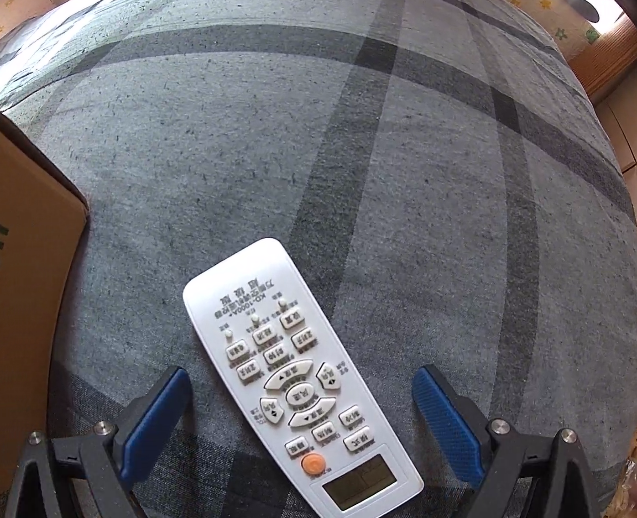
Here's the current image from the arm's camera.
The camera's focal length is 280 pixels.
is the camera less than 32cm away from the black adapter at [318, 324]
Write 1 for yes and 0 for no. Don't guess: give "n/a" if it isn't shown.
n/a
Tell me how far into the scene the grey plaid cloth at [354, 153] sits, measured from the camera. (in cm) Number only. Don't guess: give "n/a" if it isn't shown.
14.3
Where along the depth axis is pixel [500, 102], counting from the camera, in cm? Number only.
17.8
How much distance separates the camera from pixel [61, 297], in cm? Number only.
10.8
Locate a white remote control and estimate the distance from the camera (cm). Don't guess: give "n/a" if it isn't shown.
[297, 379], 9.7cm
